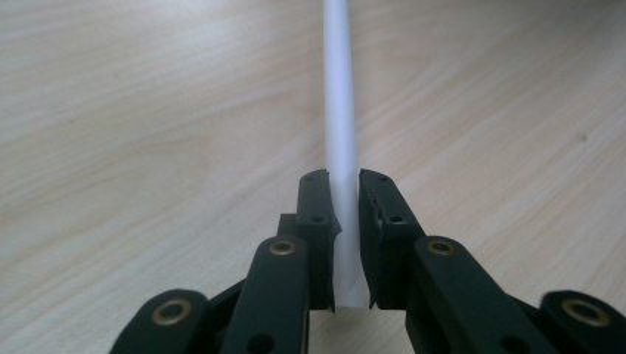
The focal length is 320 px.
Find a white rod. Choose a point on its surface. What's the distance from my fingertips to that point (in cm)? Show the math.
Where the fingertips would meet: pixel (340, 198), depth ≈ 11.4 cm
White rod: pixel (349, 279), depth ≈ 9.5 cm
Forward = object depth - fingertip depth = 9.5 - 11.4 = -1.9 cm
Right of the fingertips ≈ 0.1 cm
Down from the fingertips ≈ 2.3 cm
Total distance = √(forward² + right² + down²) = √((-1.9)² + 0.1² + 2.3²) = 3.0 cm
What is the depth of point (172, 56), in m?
0.163
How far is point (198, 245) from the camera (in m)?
0.123
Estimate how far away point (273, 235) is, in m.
0.128
